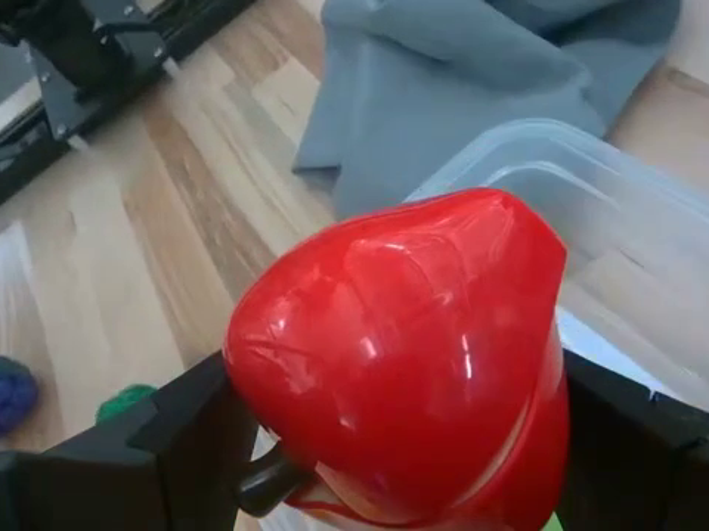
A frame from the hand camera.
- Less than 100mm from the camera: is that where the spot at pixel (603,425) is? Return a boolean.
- True
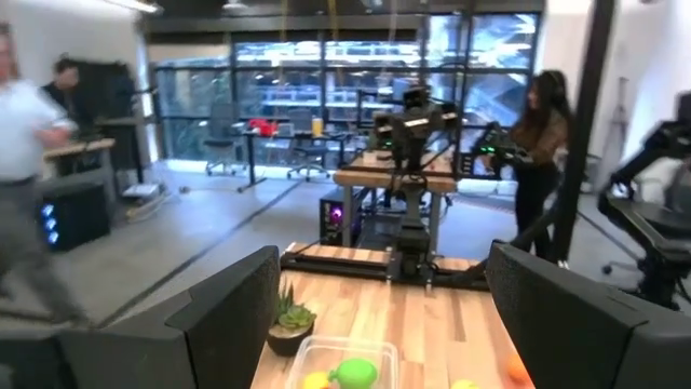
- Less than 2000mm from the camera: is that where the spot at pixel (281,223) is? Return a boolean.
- False
